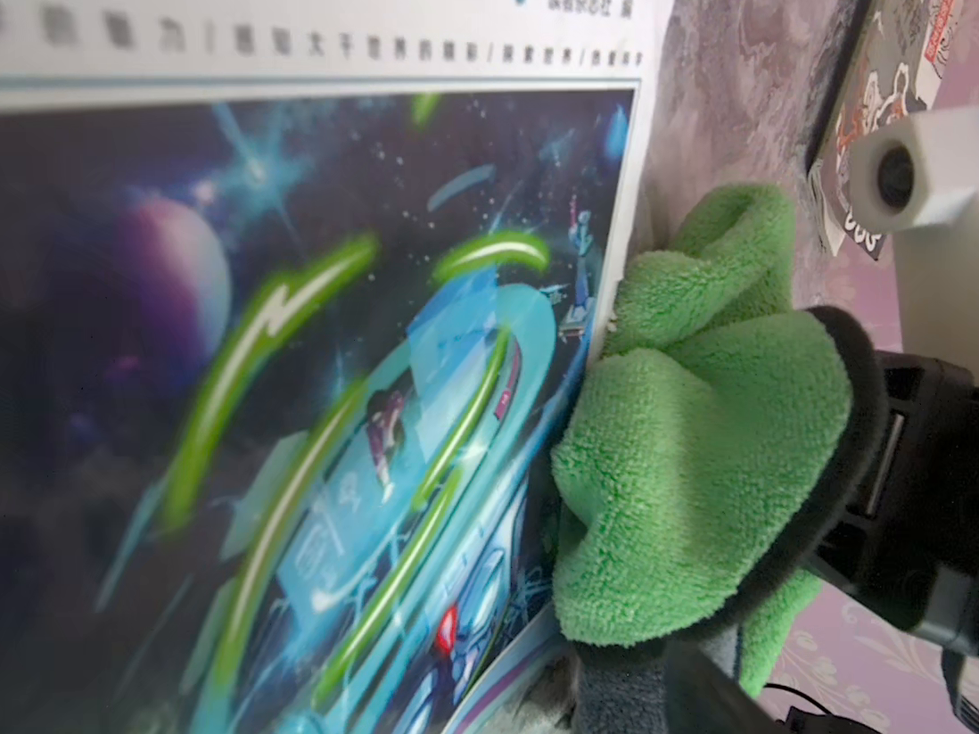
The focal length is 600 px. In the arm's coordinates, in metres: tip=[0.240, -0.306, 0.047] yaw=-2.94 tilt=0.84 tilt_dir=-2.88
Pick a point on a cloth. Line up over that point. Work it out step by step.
Cloth: pixel (700, 463)
Going straight down, the gripper lands at: (297, 575)
Error right in the picture ≈ 0.097 m
Error up in the picture ≈ -0.009 m (measured in the arm's xy plane; from this camera angle, the point appears above the landing spot)
Picture right, in the arm's axes = (cos(yaw), sin(yaw)) = (cos(-2.94), sin(-2.94)) = (-0.980, -0.200)
Picture up, in the arm's axes = (-sin(yaw), cos(yaw)) = (0.200, -0.980)
Move = error right · picture right + error up · picture up = 0.097 · (-0.980, -0.200) + (-0.009) · (0.200, -0.980) = (-0.097, -0.011) m
Goal = tip + move = (0.240, -0.306) + (-0.097, -0.011) = (0.143, -0.317) m
Distance to move = √((-0.097)² + (-0.011)²) = 0.098 m
Lined up to begin with (within 0.02 m)? 0.098 ≥ 0.02, so no
